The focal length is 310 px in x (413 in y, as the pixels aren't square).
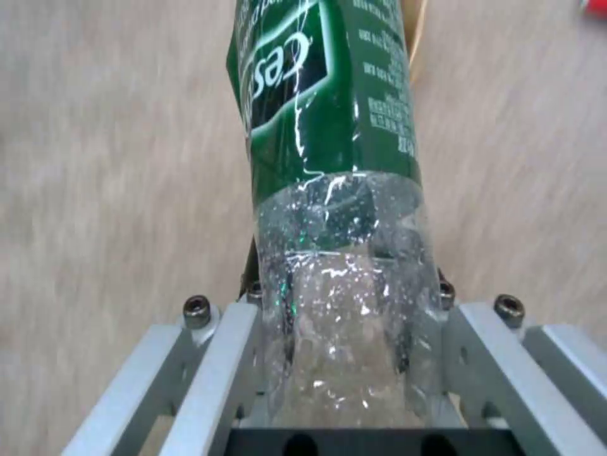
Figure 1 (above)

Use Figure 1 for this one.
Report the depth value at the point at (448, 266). 194 millimetres
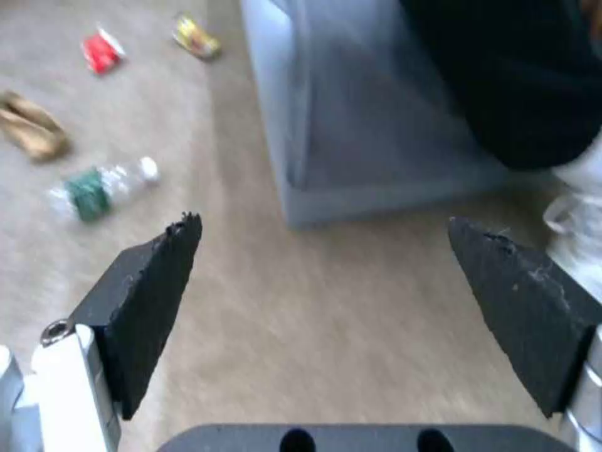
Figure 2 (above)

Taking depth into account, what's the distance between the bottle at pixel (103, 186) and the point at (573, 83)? 693 millimetres
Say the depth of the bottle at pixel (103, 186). 560 millimetres
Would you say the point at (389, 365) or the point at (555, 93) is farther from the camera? the point at (389, 365)
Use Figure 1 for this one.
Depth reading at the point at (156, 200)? 195 millimetres
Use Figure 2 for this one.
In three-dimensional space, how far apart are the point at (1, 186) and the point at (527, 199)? 1081 millimetres
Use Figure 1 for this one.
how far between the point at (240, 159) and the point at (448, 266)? 146 millimetres
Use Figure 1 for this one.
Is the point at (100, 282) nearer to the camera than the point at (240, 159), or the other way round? the point at (100, 282)
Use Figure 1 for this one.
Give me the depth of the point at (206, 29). 259 millimetres
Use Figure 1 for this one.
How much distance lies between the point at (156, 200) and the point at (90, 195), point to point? 41 millimetres
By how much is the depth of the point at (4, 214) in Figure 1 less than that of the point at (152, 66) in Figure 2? 728 millimetres
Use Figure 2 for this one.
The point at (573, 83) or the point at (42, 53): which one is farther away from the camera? the point at (42, 53)
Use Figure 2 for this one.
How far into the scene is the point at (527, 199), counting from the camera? 621 millimetres
